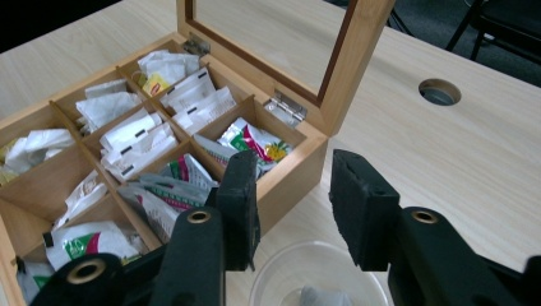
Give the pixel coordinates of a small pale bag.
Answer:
[317, 297]

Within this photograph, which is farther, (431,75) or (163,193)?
(431,75)

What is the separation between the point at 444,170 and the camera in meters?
0.28

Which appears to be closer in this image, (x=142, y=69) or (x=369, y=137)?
(x=142, y=69)

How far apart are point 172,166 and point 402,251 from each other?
0.18m

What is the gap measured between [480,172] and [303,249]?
23.4 cm

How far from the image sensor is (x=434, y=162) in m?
0.29

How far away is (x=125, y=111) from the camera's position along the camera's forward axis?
27.0cm

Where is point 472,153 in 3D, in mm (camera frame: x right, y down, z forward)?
(217, 1, 294)

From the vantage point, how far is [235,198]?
0.240 ft

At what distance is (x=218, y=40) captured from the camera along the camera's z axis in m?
0.28

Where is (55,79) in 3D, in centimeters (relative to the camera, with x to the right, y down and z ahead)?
(-31.3, -10.7, 40.2)

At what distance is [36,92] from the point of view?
38.8 centimetres

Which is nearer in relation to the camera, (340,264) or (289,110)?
(340,264)

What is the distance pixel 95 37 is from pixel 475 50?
55.93 inches

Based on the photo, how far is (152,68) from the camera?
289mm

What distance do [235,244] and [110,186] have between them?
0.17 m

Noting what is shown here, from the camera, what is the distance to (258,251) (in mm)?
248

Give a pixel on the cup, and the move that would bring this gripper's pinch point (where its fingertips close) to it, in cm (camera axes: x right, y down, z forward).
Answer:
(319, 273), offset (2.0, 6.3, 4.5)
